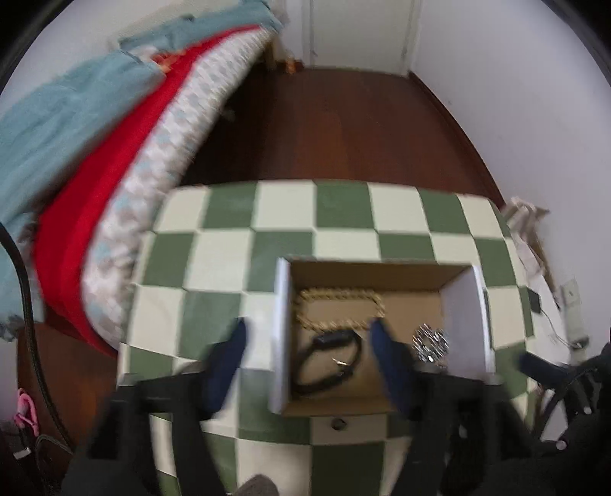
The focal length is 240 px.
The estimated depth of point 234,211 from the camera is 298 mm.
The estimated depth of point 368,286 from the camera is 234 mm.
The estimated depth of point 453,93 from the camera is 1003 mm.
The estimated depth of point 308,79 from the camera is 1389 mm.
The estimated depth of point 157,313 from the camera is 238 mm.
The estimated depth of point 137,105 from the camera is 400 mm.
